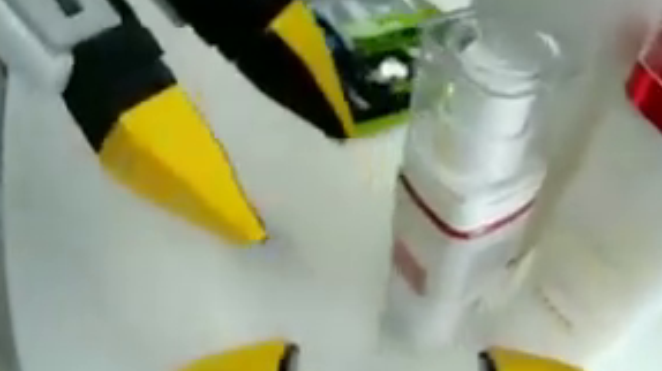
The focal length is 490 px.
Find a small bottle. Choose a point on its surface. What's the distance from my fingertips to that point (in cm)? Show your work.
Where the fingertips would meet: at (432, 323), depth ≈ 12.8 cm
Small bottle: at (471, 171), depth ≈ 10.0 cm
Forward = object depth − fingertip depth = 10.0 − 12.8 = -2.8 cm
Right of the fingertips ≈ 0.5 cm
Down from the fingertips ≈ -4.6 cm
Total distance = √(forward² + right² + down²) = √((-2.8)² + 0.5² + (-4.6)²) = 5.4 cm
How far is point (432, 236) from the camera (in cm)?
11.5
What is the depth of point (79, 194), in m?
0.200
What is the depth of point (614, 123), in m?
0.092
